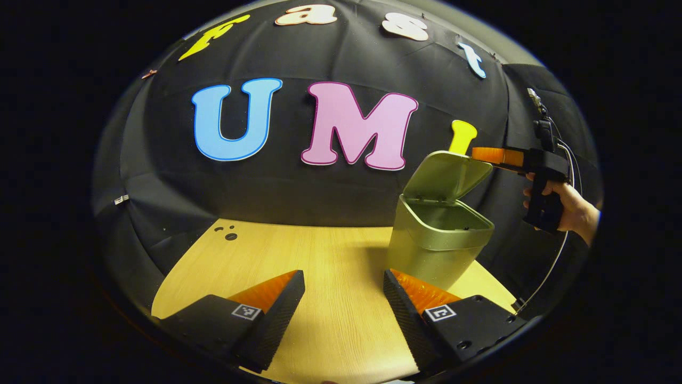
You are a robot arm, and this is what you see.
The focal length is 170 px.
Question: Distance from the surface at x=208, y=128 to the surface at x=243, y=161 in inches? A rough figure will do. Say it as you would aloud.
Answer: Eight inches.

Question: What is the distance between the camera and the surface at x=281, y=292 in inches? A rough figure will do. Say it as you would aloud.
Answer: Four inches.

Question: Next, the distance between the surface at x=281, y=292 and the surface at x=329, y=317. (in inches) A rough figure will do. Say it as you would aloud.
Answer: Thirteen inches.

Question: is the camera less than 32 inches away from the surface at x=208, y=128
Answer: Yes.

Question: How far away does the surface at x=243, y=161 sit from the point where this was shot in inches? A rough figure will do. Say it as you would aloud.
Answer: Nineteen inches.

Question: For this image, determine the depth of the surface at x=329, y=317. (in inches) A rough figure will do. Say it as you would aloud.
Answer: Twelve inches.

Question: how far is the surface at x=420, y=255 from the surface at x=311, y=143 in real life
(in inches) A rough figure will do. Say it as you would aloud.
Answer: Seventeen inches.

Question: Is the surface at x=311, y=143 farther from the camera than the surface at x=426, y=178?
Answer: Yes.

